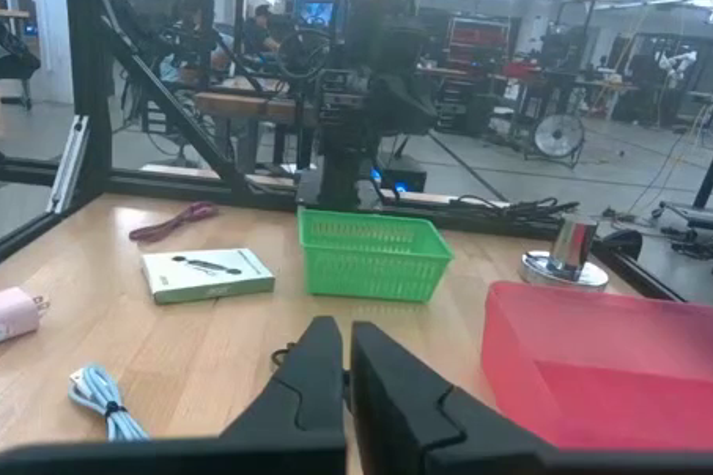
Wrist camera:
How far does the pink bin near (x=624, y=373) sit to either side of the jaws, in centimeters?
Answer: Probably 26.5 centimeters to the right.
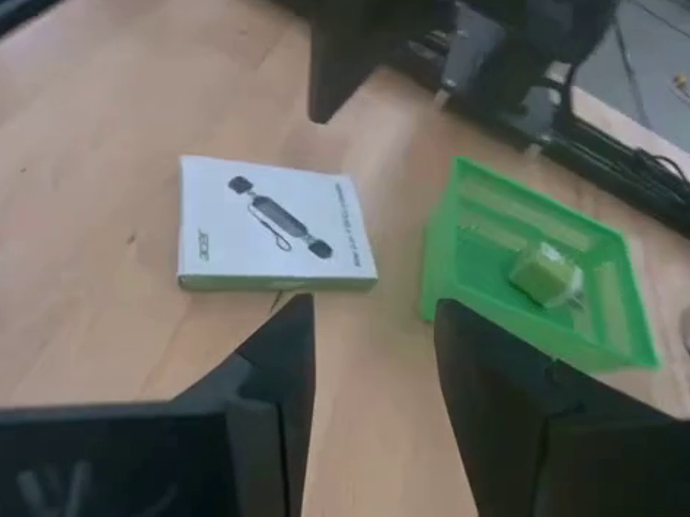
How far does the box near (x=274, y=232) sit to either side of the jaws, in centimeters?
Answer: Probably 5.0 centimeters to the left.
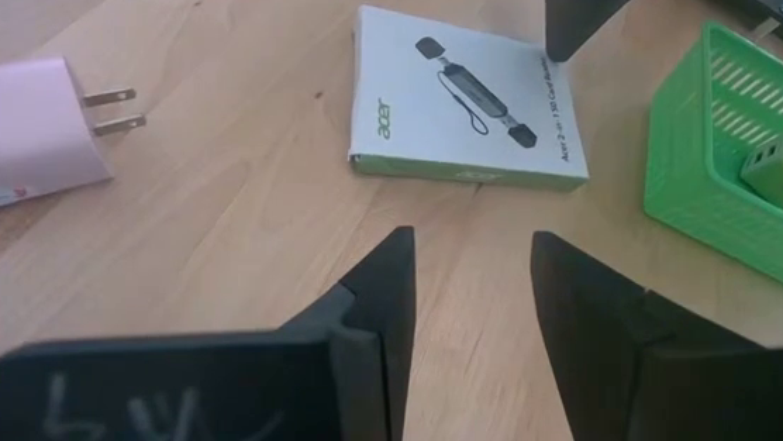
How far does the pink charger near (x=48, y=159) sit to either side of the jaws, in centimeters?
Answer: Probably 13.3 centimeters to the left.
